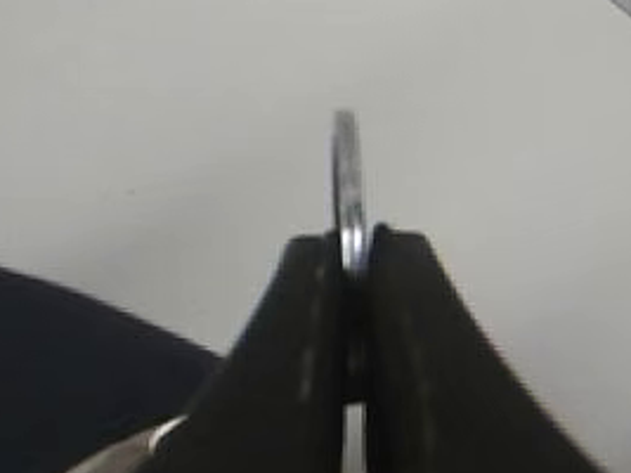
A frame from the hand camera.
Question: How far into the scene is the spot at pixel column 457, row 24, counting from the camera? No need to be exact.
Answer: about 42 cm

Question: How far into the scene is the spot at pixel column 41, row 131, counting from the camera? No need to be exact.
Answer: about 42 cm

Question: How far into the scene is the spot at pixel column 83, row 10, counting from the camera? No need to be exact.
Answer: about 44 cm

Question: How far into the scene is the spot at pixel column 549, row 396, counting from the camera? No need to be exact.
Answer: about 35 cm

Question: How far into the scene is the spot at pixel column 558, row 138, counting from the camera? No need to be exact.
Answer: about 39 cm

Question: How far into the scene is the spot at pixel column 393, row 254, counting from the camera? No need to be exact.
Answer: about 11 cm

